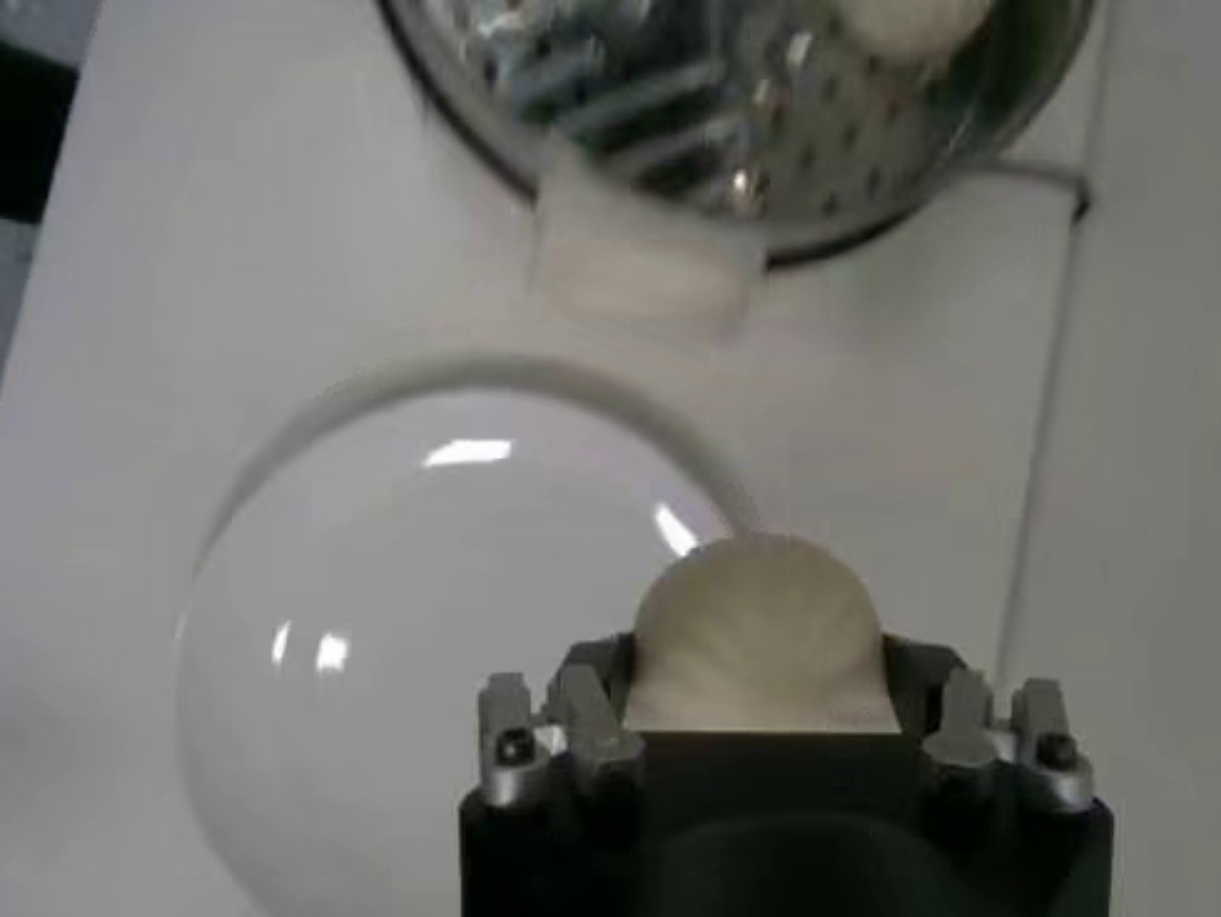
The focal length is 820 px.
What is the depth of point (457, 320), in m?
0.472
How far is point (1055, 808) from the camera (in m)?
0.146
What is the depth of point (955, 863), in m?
0.134
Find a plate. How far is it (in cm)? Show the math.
Location: (452, 541)
Opposite edges: (229, 869), (566, 403)
Size in the image = √((566 − 229)² + (869 − 403)²) = 575 px
Physical size ≈ 31.2 cm
Depth = focal length × physical size ÷ size in the image = 820 × 31.2 ÷ 575 = 44.5 cm
